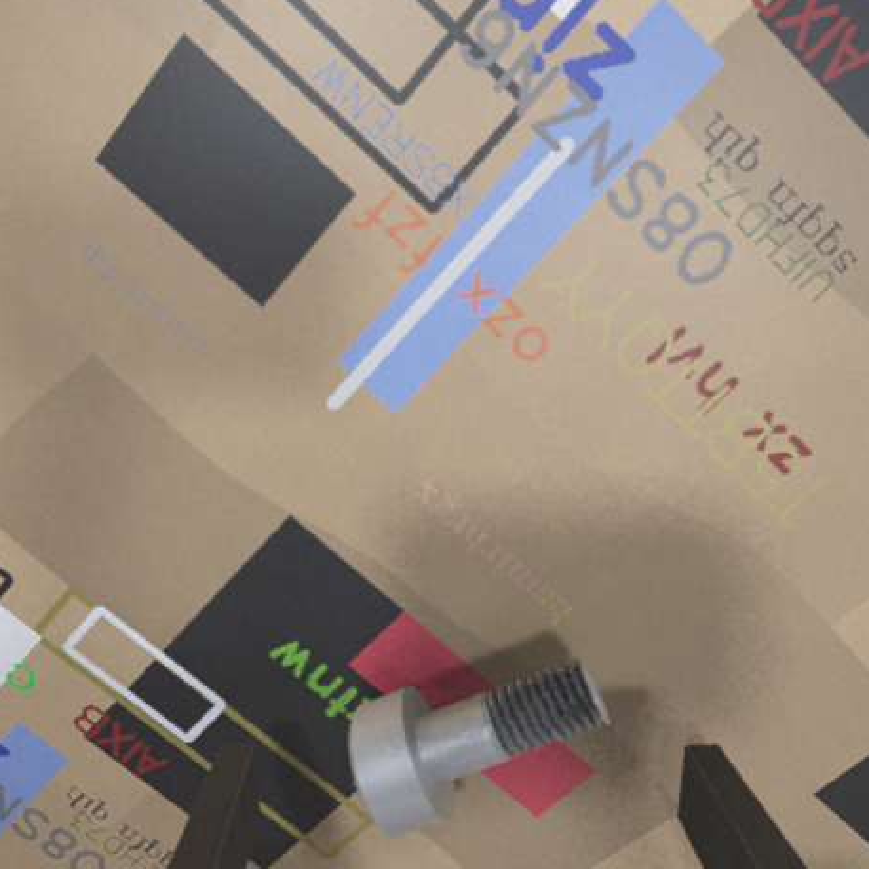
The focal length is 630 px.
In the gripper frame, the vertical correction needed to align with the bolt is 6 millimetres up.
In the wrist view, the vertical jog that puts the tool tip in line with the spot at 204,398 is 64 millimetres up.
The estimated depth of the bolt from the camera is 110 millimetres.
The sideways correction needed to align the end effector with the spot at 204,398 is 48 millimetres left.
